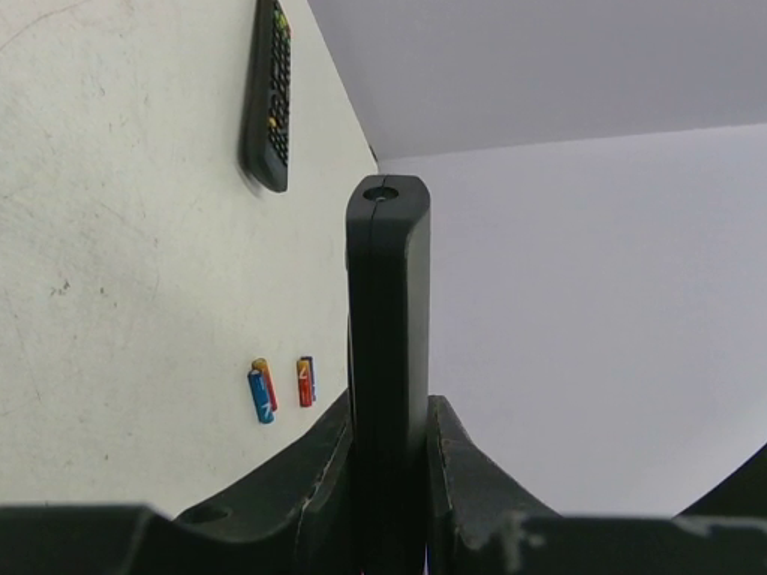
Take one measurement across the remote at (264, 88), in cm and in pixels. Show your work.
Physical span: about 3.6 cm
Edge pixels: (245, 88), (287, 89)
Span in the image = sqrt((287 - 245)^2 + (89 - 88)^2) = 42 px
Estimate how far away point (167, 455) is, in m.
0.328
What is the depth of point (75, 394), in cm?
26.1
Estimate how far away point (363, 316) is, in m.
0.089
